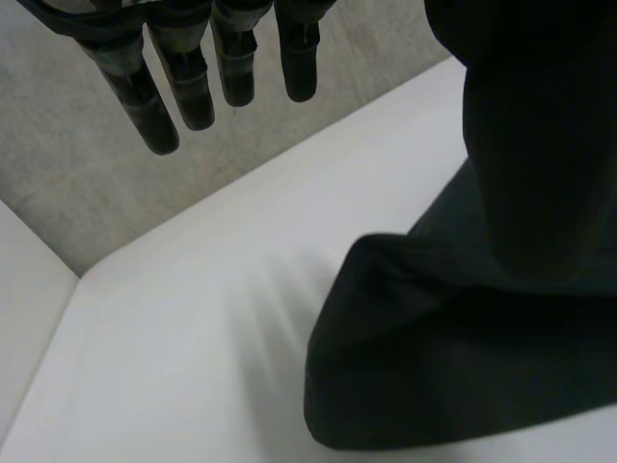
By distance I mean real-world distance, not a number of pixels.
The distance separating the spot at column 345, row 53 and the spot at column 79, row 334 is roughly fifty-six centimetres.
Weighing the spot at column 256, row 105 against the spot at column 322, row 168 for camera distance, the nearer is the spot at column 322, row 168.
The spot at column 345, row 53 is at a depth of sixty-two centimetres.
